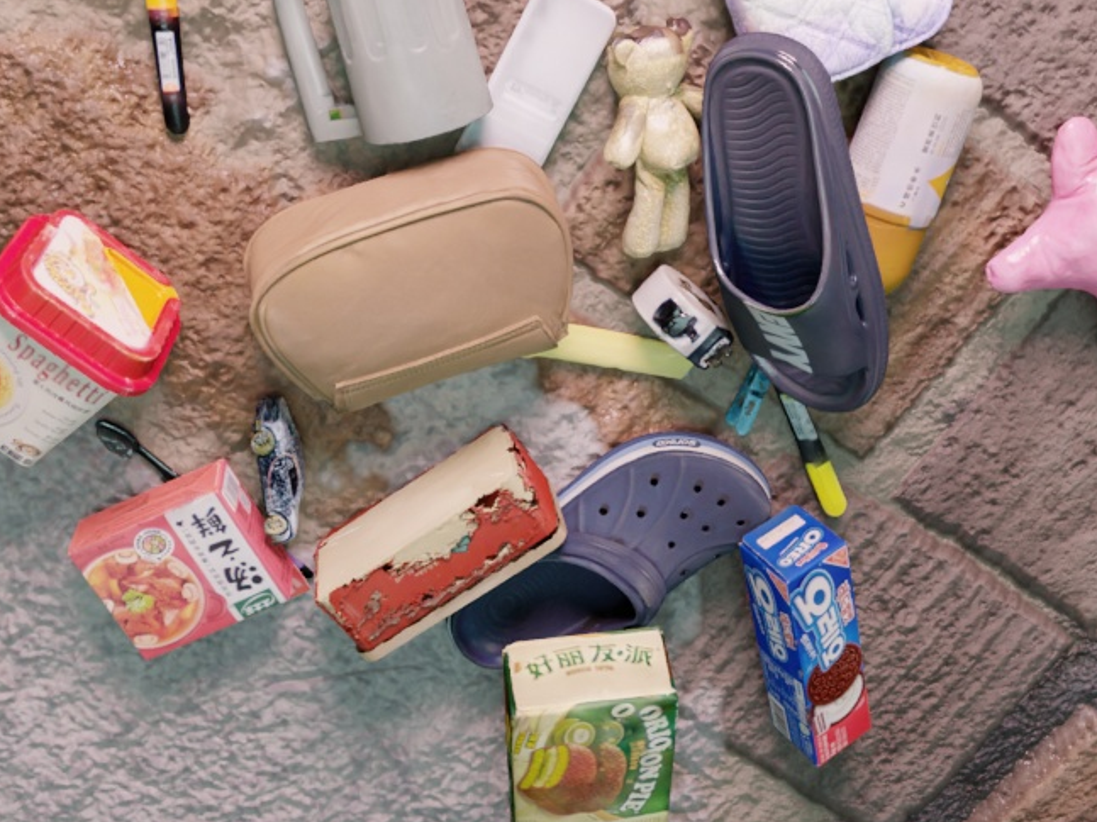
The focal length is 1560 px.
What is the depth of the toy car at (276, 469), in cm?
105.3
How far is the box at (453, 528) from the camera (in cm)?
106.2
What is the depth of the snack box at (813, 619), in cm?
112.1
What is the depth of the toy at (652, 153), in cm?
100.0
